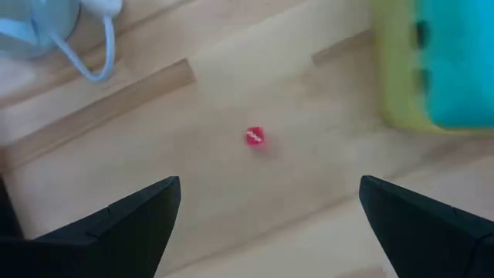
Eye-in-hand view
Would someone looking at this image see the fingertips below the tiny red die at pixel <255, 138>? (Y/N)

Y

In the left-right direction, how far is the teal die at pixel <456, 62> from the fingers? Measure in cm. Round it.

9 cm to the right

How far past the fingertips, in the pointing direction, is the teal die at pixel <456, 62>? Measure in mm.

Roughly 31 mm

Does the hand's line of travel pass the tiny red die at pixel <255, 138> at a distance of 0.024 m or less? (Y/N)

Y

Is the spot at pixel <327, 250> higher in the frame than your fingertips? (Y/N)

N

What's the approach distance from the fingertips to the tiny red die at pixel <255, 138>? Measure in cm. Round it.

Roughly 10 cm

